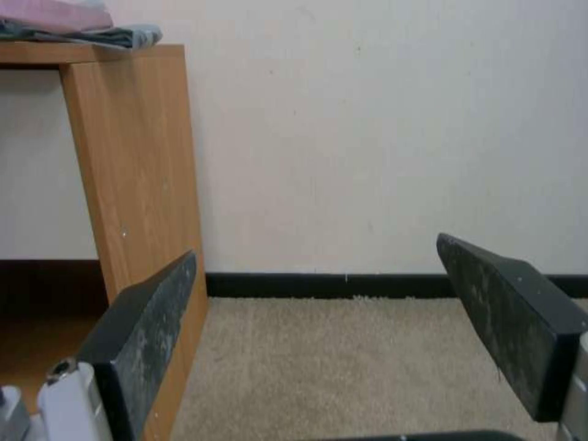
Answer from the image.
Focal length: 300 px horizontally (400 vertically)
camera-to-pixel (458, 190) distance: 0.686 meters
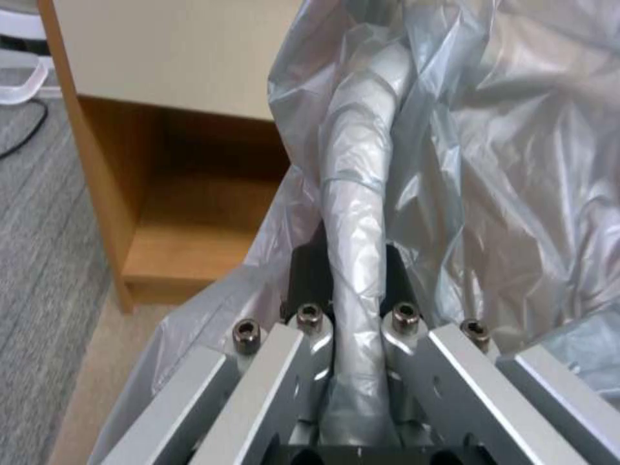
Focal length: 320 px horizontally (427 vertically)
camera-to-pixel (255, 169) distance: 0.632 meters
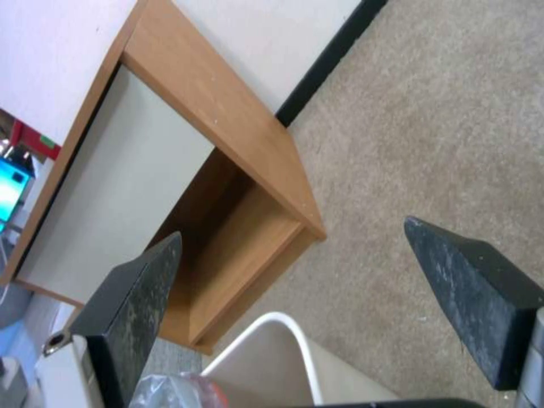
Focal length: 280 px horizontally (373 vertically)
camera-to-pixel (19, 109) distance: 0.663 meters
